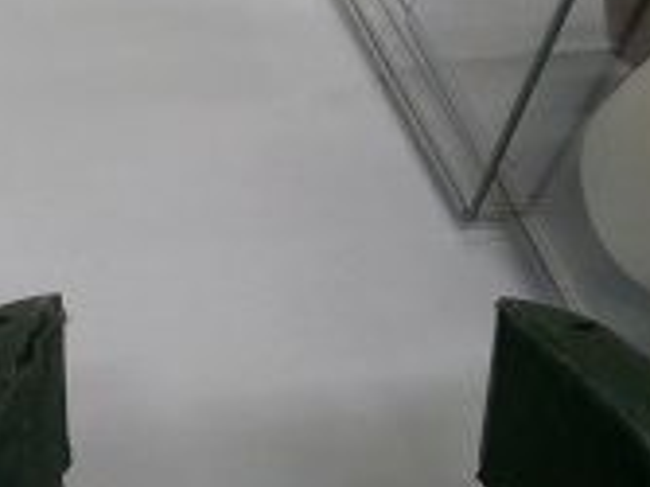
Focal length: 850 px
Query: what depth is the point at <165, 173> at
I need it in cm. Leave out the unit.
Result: 23.8
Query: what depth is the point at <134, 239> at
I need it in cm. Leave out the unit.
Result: 21.6
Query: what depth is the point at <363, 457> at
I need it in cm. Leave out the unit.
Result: 18.7
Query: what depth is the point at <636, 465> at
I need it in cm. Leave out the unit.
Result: 8.9
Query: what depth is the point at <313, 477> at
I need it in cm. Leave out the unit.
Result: 17.9
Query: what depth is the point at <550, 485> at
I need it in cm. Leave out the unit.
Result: 10.9
